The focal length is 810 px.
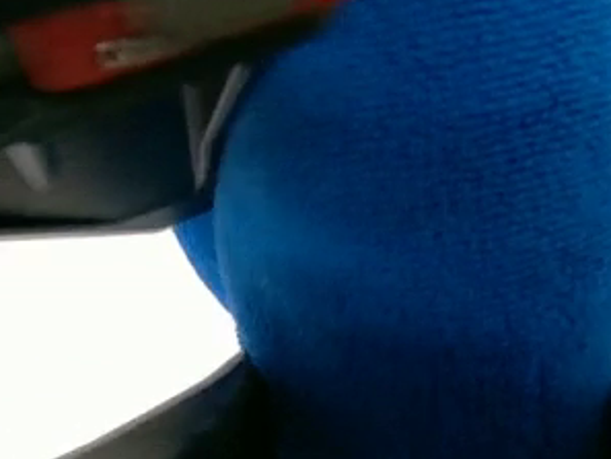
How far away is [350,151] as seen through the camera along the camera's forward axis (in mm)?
95

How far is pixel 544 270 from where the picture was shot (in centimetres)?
9.5

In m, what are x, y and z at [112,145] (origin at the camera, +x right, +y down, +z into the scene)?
(-0.023, -0.010, 0.106)

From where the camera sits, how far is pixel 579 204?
93 millimetres

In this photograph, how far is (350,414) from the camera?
0.109m

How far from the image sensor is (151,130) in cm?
10.7

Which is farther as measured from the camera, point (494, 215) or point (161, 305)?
point (161, 305)

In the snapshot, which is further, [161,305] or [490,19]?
[161,305]

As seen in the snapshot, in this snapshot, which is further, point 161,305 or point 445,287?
point 161,305

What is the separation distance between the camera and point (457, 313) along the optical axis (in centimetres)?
9.8

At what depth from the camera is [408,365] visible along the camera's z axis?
0.102 m

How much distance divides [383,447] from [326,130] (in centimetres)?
4.3

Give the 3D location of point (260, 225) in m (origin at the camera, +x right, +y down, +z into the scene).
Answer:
(-0.006, -0.001, 0.107)

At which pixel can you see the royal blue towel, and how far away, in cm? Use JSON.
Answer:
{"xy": [463, 151], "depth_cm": 9.2}

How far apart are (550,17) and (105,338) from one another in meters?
0.165

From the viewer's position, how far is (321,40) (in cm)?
9.1

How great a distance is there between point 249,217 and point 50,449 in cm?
18.6
